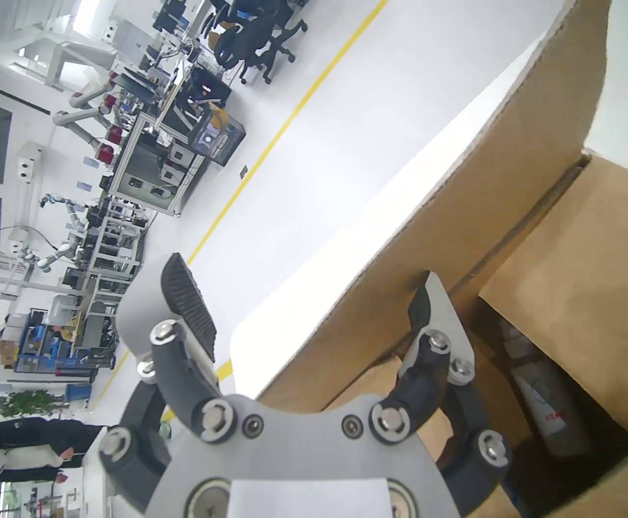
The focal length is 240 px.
direct distance the spot at (244, 27)–the spot at (84, 99) (m) = 2.15
direct distance the spot at (424, 332)–the spot at (79, 301) (m) = 5.62
direct distance the spot at (291, 11)–the spot at (67, 330) (m) = 5.92
range to the spot at (291, 11) (m) = 2.46
nearer item, the spot at (84, 99) vs the spot at (67, 330) = spot at (84, 99)
the spot at (545, 217) z distance from camera (m) = 0.15
viewer distance to the spot at (79, 301) (m) = 3.92
